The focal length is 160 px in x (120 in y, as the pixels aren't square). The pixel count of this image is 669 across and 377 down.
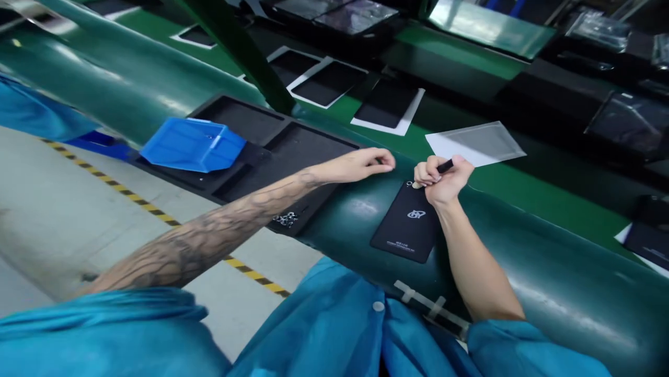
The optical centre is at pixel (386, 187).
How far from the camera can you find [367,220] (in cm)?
36.0

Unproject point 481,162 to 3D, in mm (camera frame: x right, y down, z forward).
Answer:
(243, -85, 418)

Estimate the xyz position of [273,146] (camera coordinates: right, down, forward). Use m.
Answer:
(-0.270, -0.129, 0.391)

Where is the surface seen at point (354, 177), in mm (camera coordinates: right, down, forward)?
(-52, -22, 270)

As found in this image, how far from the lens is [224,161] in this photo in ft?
1.155

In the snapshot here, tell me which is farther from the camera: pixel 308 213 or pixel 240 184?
pixel 240 184

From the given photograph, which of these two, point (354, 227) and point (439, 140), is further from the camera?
point (439, 140)

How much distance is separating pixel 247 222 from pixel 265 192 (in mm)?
54

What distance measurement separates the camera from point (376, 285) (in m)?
0.329

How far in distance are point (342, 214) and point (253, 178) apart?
24.1cm

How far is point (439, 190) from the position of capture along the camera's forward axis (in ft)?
0.886

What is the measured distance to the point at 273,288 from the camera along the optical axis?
3.066ft

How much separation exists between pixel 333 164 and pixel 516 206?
0.416 m

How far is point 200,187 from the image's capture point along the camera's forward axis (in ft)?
1.134

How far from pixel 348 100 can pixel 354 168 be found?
1.165 ft

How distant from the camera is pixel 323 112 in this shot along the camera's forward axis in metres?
0.444

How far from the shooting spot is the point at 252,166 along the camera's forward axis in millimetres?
376

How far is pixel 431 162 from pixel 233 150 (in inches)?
17.14

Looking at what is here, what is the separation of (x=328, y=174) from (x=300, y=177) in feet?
0.123

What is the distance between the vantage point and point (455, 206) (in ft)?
0.897
